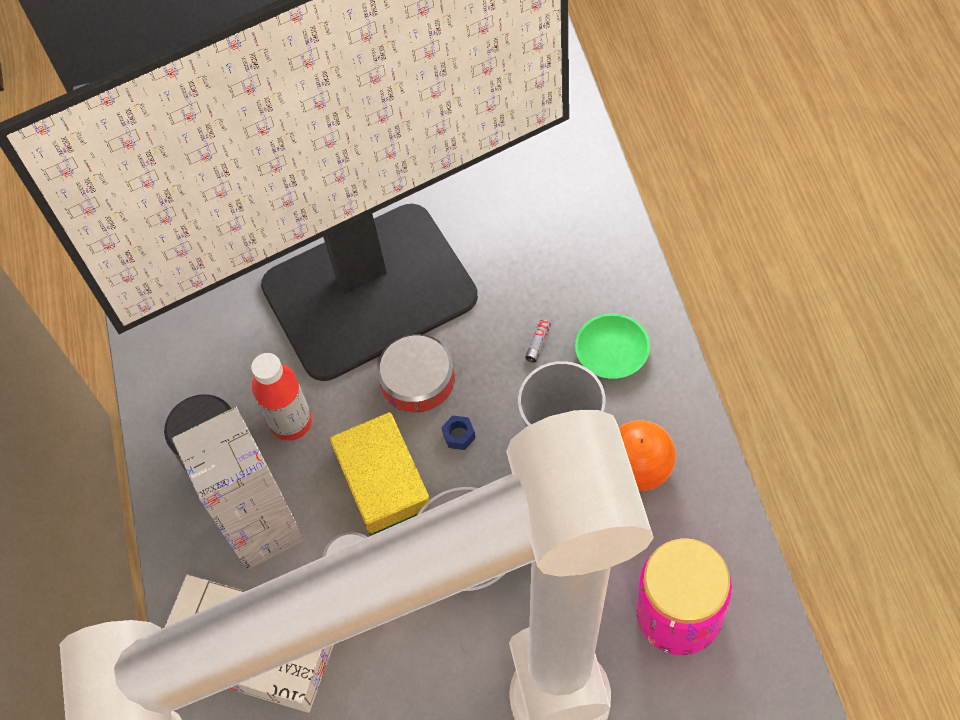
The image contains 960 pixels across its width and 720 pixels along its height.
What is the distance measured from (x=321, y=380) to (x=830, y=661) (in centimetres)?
114.4

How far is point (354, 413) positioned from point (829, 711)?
1.930 ft

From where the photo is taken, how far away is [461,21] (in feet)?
4.05

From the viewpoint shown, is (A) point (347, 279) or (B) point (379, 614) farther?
(A) point (347, 279)

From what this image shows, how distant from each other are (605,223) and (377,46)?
447 mm

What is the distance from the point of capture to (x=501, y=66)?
1.32 metres

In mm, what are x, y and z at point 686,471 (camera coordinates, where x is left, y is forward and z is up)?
(-221, 1400, -120)

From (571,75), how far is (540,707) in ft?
2.77

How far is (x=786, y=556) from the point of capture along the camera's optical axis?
7.455ft

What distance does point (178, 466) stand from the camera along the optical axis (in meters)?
1.44

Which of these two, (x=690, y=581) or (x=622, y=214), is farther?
(x=622, y=214)

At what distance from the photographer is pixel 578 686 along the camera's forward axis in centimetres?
114.8

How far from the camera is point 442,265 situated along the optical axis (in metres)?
1.53

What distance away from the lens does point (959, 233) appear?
2560mm

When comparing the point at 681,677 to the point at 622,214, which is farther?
the point at 622,214

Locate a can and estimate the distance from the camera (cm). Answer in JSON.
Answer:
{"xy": [416, 373], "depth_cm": 143.9}

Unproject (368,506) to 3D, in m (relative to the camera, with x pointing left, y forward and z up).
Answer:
(0.117, 1.366, -0.153)

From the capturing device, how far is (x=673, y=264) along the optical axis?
2.57 meters

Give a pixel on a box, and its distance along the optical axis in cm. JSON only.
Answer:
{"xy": [238, 488], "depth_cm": 122.6}
